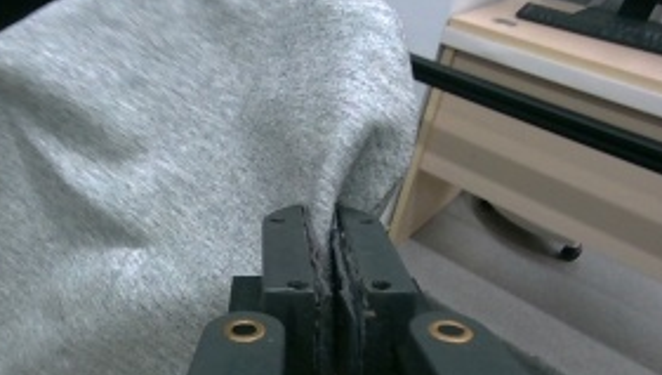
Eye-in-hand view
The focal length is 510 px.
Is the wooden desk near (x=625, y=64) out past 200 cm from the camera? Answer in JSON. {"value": false}
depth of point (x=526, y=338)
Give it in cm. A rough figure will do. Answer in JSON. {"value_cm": 144}
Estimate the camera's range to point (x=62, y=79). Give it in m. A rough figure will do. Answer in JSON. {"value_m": 0.17}
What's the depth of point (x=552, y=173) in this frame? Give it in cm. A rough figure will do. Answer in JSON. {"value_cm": 130}
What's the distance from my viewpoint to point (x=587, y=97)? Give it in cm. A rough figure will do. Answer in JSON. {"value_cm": 117}
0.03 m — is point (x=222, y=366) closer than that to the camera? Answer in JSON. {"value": false}
